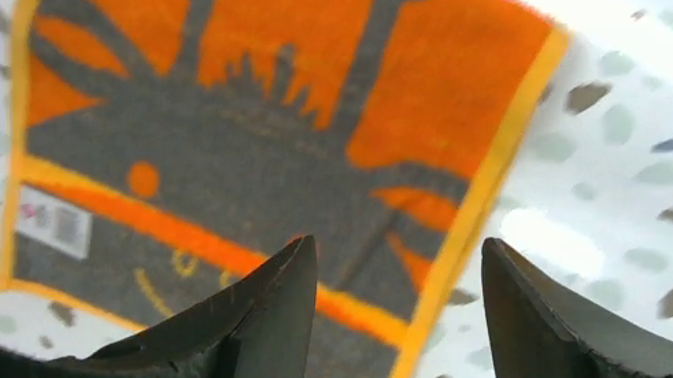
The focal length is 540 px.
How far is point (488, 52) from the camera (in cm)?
24.0
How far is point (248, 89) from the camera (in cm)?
26.6
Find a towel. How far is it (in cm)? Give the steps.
Position in the image: (247, 77)
Opposite edges: (12, 36), (473, 239)
Apparent size = √((473 - 12)² + (239 - 36)²) = 504 px
Physical size ≈ 26.5 cm
Distance = focal length × physical size / apparent size = 540 × 26.5 / 504 = 28.4 cm
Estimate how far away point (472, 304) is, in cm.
28.7
